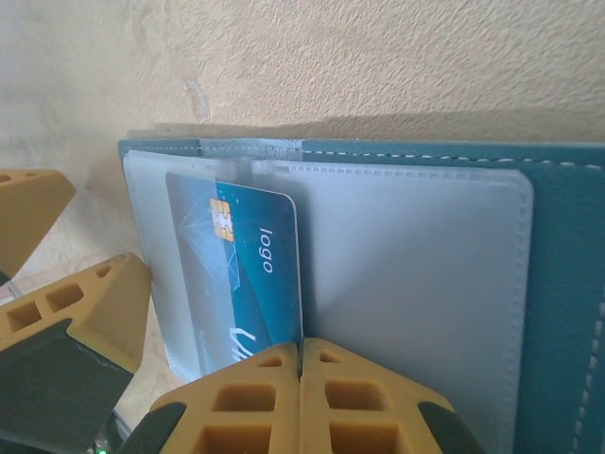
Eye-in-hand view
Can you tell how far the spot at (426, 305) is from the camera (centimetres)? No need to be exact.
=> Approximately 7 cm
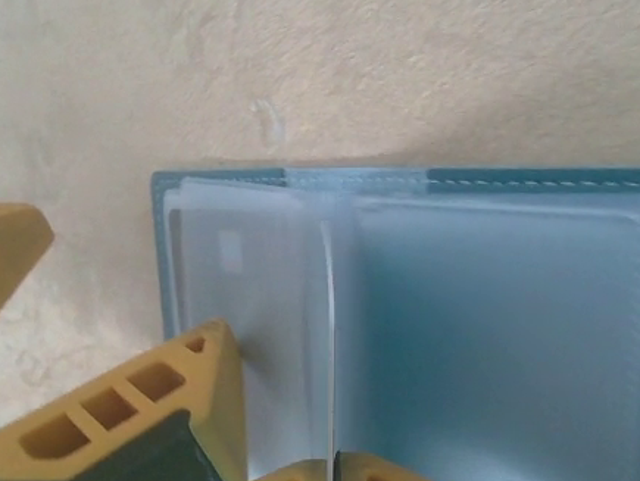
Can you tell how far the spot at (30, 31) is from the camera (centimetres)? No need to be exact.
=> Approximately 24 cm
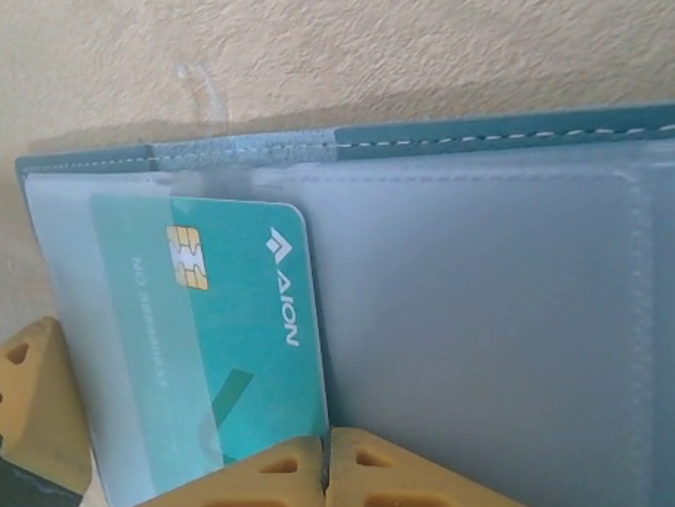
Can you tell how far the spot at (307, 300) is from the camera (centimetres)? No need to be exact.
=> Approximately 9 cm
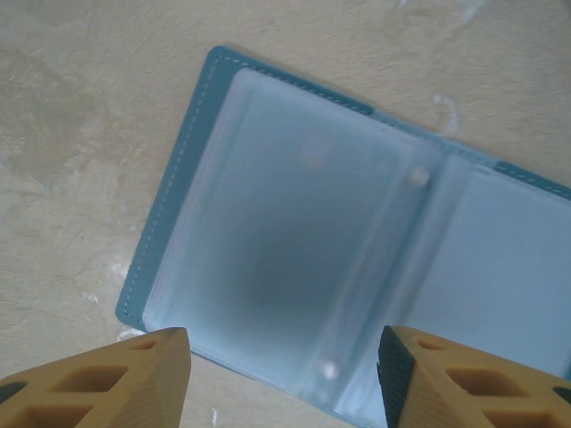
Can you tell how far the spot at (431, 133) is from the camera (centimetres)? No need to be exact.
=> Approximately 12 cm
